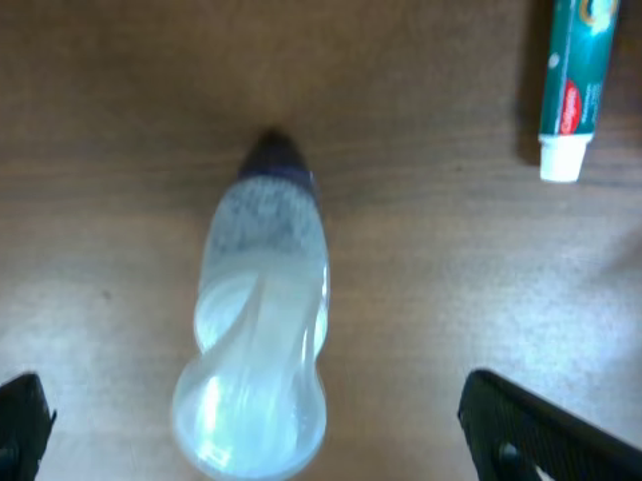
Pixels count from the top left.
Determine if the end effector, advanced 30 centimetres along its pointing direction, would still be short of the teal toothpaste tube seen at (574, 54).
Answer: Nope.
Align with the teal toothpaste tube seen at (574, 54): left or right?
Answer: right
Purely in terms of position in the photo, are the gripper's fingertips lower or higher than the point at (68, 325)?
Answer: Lower.
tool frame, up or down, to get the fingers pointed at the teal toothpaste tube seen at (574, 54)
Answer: up
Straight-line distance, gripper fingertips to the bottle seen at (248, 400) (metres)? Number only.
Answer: 0.004
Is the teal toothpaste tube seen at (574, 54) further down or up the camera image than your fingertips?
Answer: Up.
